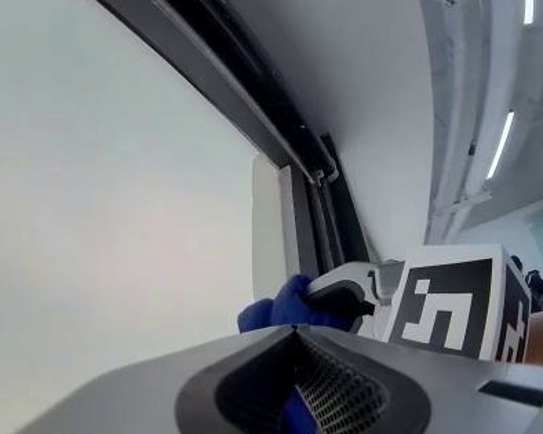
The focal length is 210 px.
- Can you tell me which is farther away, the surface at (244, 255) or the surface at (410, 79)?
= surface at (410, 79)
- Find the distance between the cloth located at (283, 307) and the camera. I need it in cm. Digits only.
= 19
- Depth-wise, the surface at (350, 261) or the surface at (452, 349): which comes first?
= surface at (452, 349)
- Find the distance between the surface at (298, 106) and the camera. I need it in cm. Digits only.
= 26
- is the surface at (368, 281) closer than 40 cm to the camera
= yes
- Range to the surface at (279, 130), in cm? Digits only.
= 26
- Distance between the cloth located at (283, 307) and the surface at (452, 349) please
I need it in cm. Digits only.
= 15
